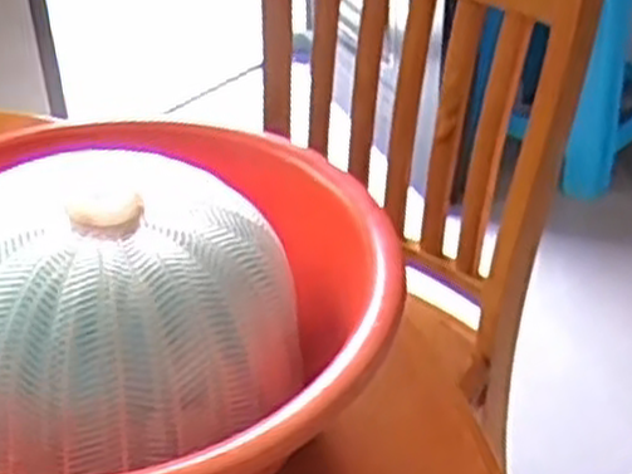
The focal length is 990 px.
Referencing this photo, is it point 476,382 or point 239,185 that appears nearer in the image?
point 239,185

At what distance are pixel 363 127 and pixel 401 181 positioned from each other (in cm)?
8.2

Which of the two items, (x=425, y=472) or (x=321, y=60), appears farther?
(x=321, y=60)

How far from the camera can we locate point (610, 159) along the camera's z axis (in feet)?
7.421

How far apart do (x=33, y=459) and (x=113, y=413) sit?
48mm

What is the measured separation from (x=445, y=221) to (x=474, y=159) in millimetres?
106

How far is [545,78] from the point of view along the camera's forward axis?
101.8 centimetres

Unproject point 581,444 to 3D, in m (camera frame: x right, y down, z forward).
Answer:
(0.552, 0.435, 2.129)

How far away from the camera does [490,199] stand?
44.54 inches

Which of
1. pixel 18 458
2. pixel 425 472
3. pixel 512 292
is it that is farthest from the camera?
pixel 512 292

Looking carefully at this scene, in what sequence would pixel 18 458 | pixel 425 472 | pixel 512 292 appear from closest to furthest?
pixel 18 458
pixel 425 472
pixel 512 292

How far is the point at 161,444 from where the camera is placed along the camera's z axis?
522 mm

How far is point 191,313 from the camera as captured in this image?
0.536 m

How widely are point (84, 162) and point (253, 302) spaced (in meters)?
0.157

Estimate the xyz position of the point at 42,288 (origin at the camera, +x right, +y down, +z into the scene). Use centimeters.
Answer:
(-14.5, 2.7, 51.2)

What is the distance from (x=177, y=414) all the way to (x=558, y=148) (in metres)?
0.671

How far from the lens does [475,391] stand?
45.80 inches

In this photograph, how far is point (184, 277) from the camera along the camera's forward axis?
541 mm

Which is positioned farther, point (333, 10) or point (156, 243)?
point (333, 10)

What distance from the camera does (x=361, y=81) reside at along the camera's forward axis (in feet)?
3.980

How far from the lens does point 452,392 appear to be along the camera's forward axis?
3.759 ft

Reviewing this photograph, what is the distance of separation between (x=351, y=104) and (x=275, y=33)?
0.449 feet

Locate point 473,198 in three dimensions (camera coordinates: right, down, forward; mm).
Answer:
(176, -44, 1140)
